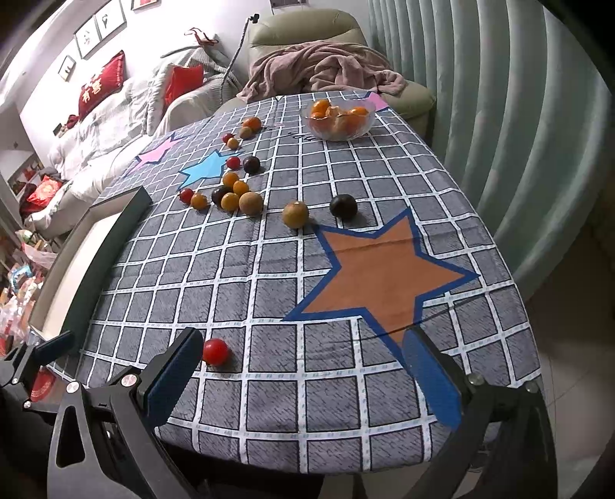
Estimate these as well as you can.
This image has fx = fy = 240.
**Depth-wise, point column 238, row 171 or point column 356, row 75: which comes first?**
Point column 238, row 171

**Need depth of the orange star at column 384, row 269 from the camera. No need to be exact. Spell it out.**
Nineteen centimetres

**In terms of depth, which comes first from the camera: the single red tomato at column 215, row 351 or point column 112, row 306?**
The single red tomato at column 215, row 351

**am i right that point column 205, row 140 is further from camera than point column 445, row 343**
Yes

